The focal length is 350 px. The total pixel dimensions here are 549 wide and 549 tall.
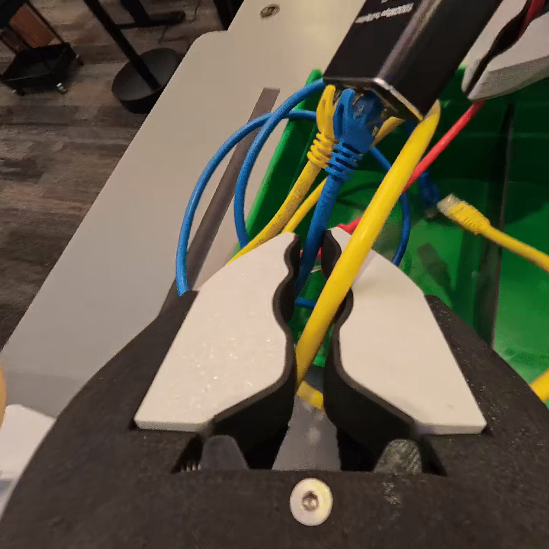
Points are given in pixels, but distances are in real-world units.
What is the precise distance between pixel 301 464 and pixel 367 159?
25.1cm

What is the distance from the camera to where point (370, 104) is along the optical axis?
9.6cm

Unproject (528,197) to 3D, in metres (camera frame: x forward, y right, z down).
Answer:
(0.259, 0.212, -0.065)

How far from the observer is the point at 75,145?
5.921ft

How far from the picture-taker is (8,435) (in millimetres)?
336

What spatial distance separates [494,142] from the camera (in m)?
0.243

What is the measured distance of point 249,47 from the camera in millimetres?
475

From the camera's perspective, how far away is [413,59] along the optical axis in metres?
0.083

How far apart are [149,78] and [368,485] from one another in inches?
77.61

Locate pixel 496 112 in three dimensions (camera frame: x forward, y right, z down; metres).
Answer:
(0.224, 0.160, -0.117)

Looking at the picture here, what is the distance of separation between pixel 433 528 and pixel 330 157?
96mm

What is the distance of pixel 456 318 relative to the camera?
3.28 inches

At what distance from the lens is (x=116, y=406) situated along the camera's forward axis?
0.233 ft

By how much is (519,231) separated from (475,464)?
263 mm

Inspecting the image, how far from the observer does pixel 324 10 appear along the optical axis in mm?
504

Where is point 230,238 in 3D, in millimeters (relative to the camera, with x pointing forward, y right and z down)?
(349, -39, -38)

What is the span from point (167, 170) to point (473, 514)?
0.431m
